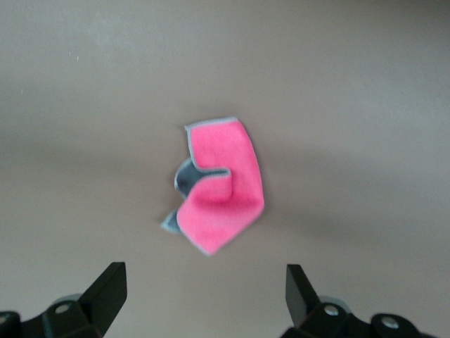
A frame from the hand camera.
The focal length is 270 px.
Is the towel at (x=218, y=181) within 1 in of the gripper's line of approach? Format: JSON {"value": true}
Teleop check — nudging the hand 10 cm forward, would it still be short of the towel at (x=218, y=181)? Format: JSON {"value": true}
